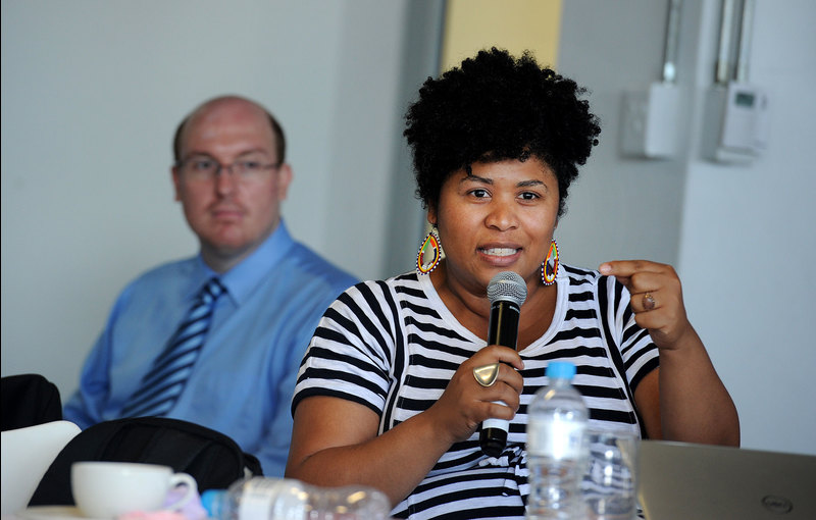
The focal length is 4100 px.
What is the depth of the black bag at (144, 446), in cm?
506.5
